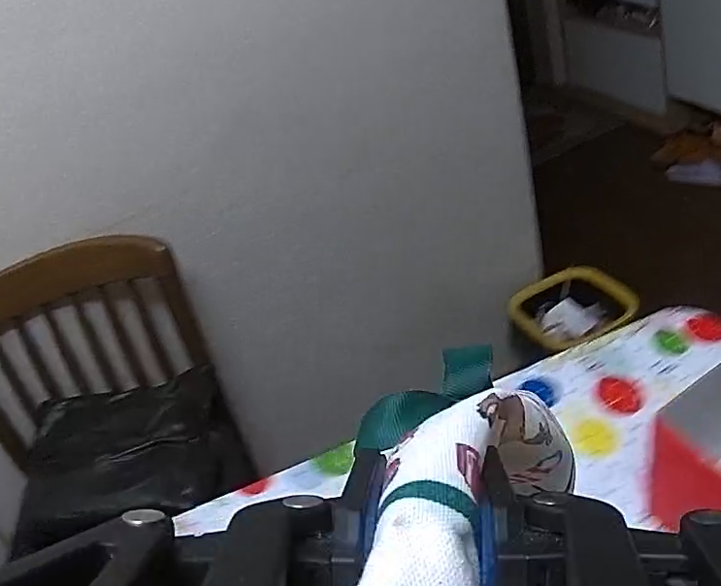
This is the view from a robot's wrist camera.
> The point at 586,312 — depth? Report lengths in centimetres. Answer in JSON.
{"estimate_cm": 143.0}
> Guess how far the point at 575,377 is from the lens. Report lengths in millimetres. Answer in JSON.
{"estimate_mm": 618}
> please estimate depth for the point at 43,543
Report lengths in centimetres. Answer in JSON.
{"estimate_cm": 94.2}
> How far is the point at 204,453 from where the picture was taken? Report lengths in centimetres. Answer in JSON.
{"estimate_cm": 100.8}
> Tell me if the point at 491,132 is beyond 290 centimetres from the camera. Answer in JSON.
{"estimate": false}
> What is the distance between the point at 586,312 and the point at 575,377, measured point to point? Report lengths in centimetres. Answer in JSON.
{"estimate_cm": 85.7}
